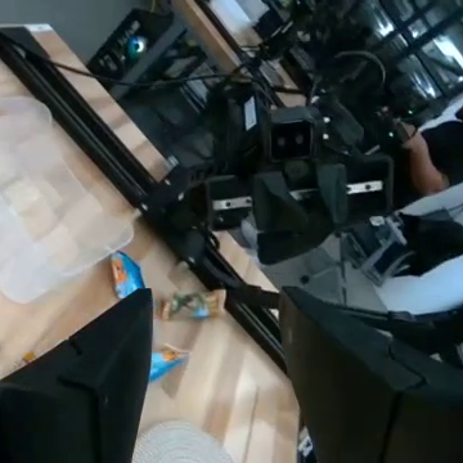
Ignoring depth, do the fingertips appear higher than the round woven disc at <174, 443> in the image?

Yes.

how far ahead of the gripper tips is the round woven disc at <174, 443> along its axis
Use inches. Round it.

Roughly 10 inches ahead of the tips.

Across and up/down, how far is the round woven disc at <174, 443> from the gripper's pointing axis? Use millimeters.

Go 19 millimeters to the left and 310 millimeters down.

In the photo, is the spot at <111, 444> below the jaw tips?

Yes.

